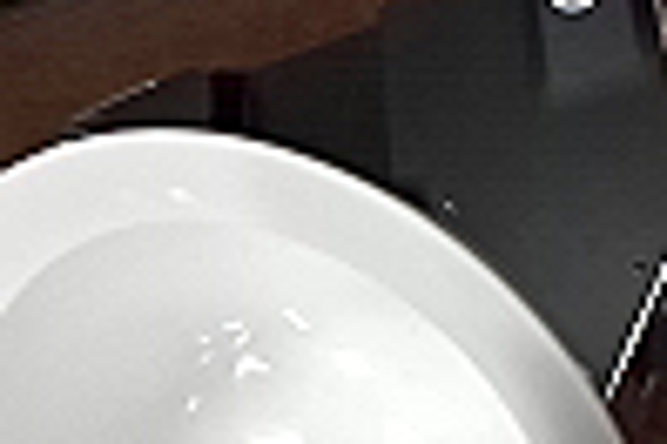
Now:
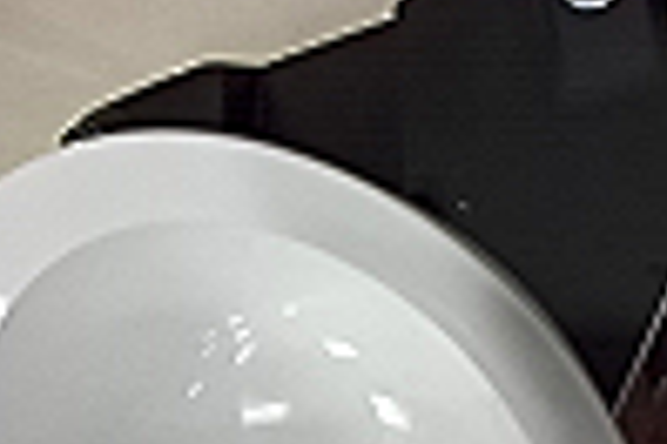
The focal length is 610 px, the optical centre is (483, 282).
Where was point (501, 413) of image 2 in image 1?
moved
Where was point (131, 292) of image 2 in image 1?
moved
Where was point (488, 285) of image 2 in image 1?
moved
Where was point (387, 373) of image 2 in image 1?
moved
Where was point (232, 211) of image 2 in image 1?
moved
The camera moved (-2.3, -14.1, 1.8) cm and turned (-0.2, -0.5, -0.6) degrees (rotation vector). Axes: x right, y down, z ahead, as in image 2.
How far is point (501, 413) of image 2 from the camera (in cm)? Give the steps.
Match in image 1: it moved, so can't triangulate
Estimated depth ≈ 14.0 cm
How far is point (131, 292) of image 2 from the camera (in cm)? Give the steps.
Match in image 1: it moved, so can't triangulate
Estimated depth ≈ 15.8 cm
